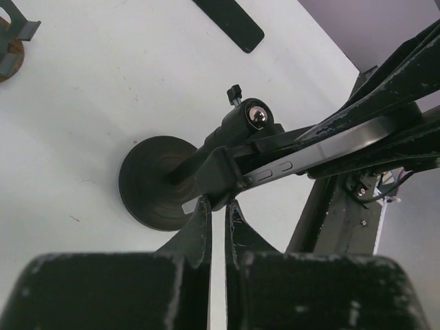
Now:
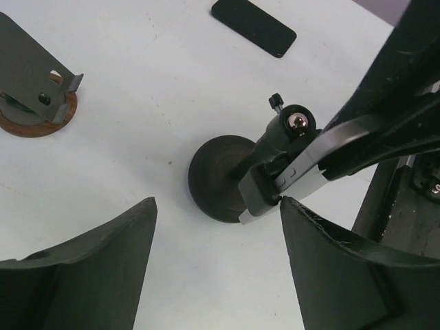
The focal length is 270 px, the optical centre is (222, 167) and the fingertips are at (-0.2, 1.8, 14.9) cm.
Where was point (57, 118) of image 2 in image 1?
[1, 69]
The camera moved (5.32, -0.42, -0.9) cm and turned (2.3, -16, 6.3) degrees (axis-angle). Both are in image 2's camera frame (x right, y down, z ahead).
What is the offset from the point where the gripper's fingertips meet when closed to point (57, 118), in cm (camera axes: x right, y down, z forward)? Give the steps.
Same point in image 1: (1, 69)
Lens distortion: small
Corrected for the turn = (1, 69) rotated by (-2.3, 16, -6.3) degrees = (100, 112)
Shift in x = 100 - 57 = 43 px
Pixels from centre = 100 - 222 = -122 px
Depth = (focal length × move right - pixels from centre × move ahead) / shift = (270 × 5.32 - (-122) × (-0.9)) / 43 = (1436.4 - 109.8) / 43 = 1326.6 / 43 = 30.9 cm
Right of the camera ≈ -19.1 cm
Down from the camera ≈ -5.6 cm
Offset = (right, down, depth) - fingertips = (-19.1, -5.6, 30.9) - (-0.2, 1.8, 14.9) = (-18.9, -7.4, 16.0) cm
Between the fingers? no
